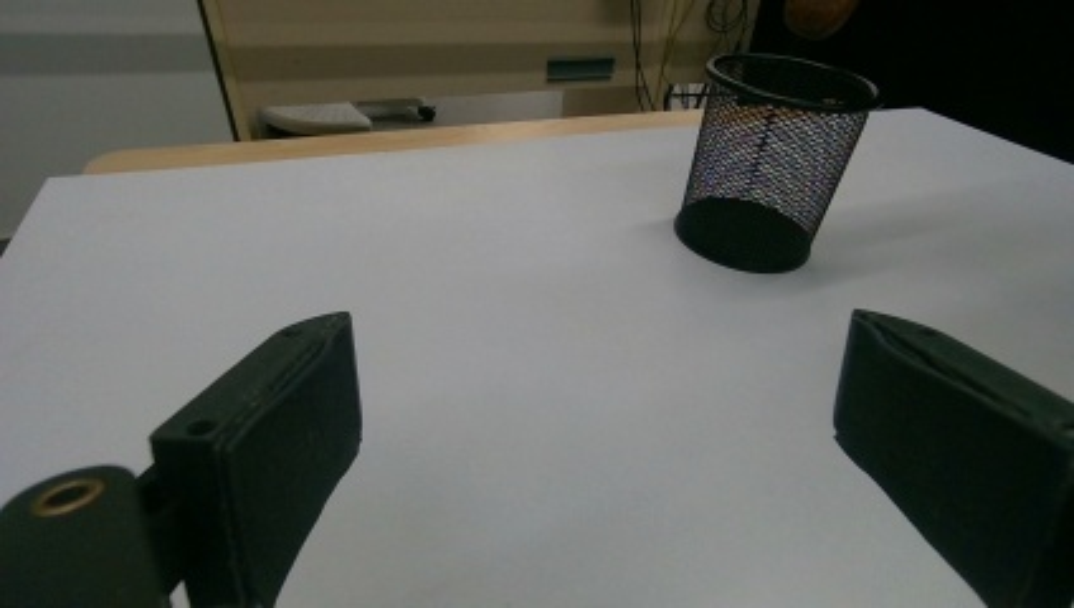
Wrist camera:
[request] How long is the cup at pixel <789, 105>, as best you can tell? Reply in plain English.
[reply] I'd say 13 centimeters.
[request] Depth reading at the cup at pixel <789, 105>? Reply in plain English.
[reply] Approximately 26 centimeters.
[request] is the cup at pixel <789, 105> over 15 centimeters wide
[reply] Nope.
